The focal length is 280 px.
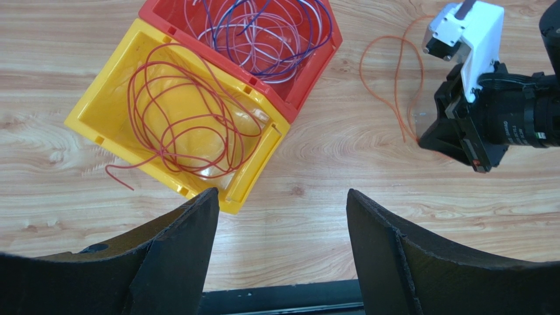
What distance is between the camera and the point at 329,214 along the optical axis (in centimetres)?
36.1

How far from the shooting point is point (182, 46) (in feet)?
0.863

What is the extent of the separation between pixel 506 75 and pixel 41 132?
48.0 cm

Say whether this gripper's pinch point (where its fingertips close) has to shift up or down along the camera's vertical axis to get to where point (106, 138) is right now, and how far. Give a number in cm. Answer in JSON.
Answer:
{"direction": "up", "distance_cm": 3.9}

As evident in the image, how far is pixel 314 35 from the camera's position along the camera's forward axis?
0.322 m

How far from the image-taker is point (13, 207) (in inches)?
12.43

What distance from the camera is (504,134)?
249mm

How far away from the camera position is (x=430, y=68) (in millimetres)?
384

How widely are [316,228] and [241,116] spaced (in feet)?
0.553

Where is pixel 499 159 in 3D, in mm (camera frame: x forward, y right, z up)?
(280, 215, 0)

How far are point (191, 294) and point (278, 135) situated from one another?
9.08 inches

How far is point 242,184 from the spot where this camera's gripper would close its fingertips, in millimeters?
165

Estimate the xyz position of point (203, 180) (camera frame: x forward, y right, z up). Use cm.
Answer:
(33.6, -9.5, -2.5)

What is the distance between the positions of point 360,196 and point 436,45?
0.598ft

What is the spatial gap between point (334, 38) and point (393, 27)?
11.2 cm

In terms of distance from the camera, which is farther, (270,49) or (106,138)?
(270,49)

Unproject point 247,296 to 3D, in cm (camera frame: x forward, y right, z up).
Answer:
(34.5, -4.4, -16.7)

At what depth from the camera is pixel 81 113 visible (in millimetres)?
254

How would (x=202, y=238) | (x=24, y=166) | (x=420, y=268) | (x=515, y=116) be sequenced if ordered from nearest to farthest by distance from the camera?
(x=420, y=268), (x=202, y=238), (x=515, y=116), (x=24, y=166)

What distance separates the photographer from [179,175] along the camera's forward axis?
0.946 ft

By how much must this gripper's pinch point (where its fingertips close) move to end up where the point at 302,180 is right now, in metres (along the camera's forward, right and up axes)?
(0.208, 0.024, -0.006)

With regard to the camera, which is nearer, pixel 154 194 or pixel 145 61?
pixel 145 61

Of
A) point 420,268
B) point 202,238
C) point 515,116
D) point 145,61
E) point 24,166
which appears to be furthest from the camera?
point 24,166

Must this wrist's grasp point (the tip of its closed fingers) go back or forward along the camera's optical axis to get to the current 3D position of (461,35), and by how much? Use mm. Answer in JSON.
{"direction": "forward", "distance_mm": 72}

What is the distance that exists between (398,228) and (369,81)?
317 mm

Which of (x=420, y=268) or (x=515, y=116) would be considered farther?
(x=515, y=116)

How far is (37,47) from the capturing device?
1.061 ft
